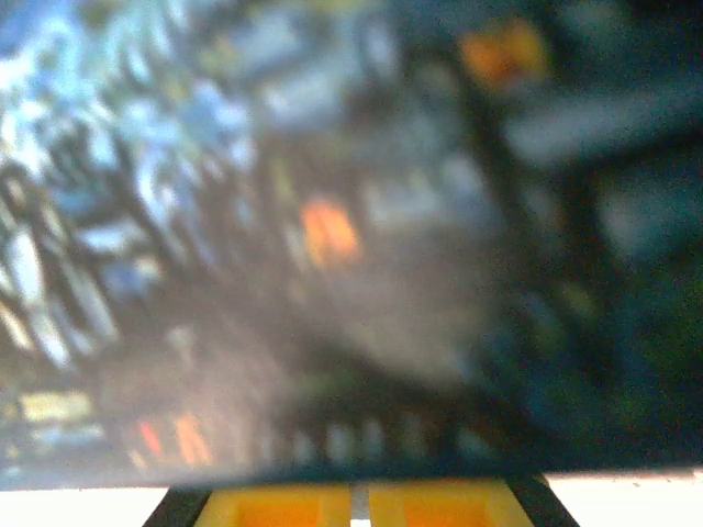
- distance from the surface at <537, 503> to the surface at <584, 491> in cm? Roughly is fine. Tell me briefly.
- About 5 centimeters, straight-line.
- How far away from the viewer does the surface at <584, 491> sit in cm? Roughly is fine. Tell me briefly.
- Maybe 9 centimeters.
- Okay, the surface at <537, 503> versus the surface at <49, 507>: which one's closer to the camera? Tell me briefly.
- I'd say the surface at <537, 503>.
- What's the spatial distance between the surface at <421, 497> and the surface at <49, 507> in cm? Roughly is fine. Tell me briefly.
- roughly 19 centimeters
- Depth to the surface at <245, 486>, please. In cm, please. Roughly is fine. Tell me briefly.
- It's about 6 centimeters away.
